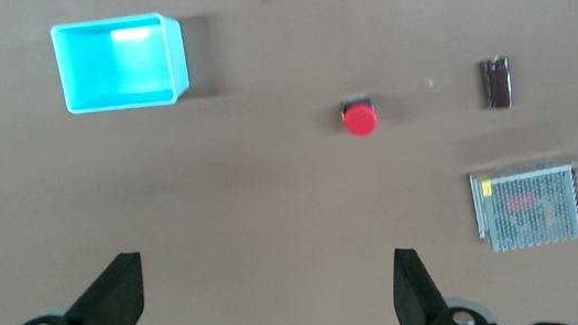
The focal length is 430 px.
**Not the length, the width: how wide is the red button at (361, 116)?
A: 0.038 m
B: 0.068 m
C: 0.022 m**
A

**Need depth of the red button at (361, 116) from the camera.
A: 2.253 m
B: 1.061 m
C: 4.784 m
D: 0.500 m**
D

